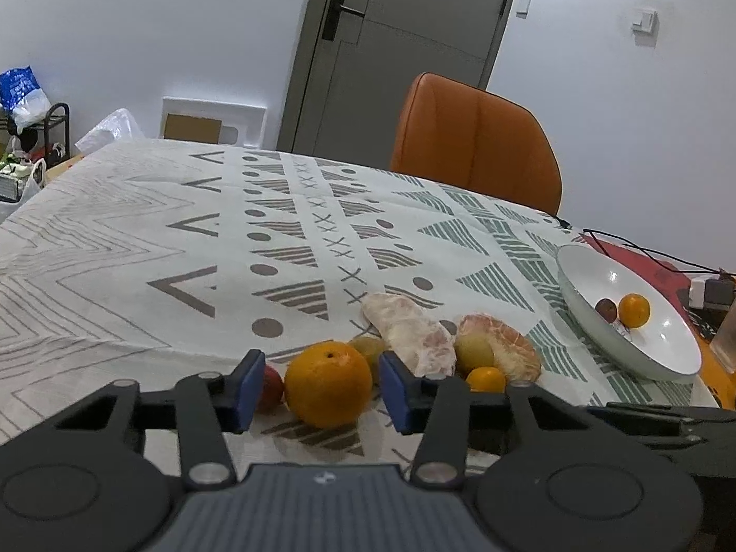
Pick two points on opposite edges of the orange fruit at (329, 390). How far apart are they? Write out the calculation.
True span ~ 3.9 cm
Edges: (318, 343), (338, 426)
Span in the image = sqrt((338 - 318)**2 + (426 - 343)**2) = 85 px
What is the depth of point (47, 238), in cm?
23.4
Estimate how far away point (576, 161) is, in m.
1.060
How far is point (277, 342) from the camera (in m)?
0.217
